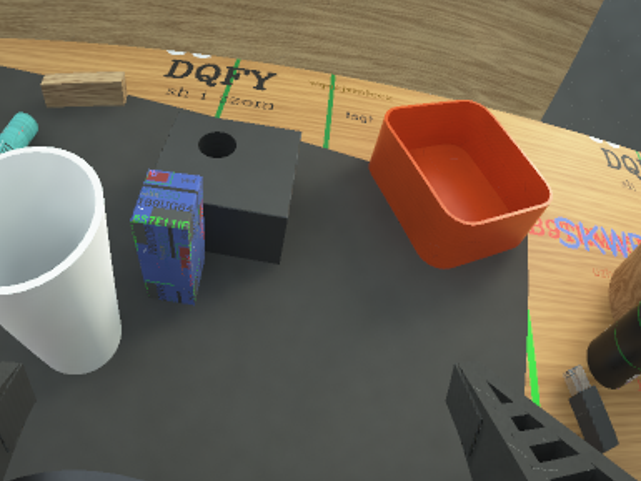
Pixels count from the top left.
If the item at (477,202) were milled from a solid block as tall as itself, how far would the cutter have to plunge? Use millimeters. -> about 42 mm
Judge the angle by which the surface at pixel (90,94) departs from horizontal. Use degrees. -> about 90°
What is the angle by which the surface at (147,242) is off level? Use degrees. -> about 90°
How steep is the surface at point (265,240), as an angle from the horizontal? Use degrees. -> about 90°
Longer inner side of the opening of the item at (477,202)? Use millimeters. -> about 96 mm
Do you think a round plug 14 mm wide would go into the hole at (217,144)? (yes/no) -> yes
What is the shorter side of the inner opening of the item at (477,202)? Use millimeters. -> about 84 mm
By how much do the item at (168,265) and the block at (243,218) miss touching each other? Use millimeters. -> about 4 mm
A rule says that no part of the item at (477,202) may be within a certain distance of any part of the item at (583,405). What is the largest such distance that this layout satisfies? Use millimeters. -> about 90 mm
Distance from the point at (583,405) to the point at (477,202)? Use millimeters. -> about 155 mm
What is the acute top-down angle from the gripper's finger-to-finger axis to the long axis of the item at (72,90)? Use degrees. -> about 3°
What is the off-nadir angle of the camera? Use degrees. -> about 37°
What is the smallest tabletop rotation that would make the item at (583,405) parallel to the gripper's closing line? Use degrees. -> about 78°
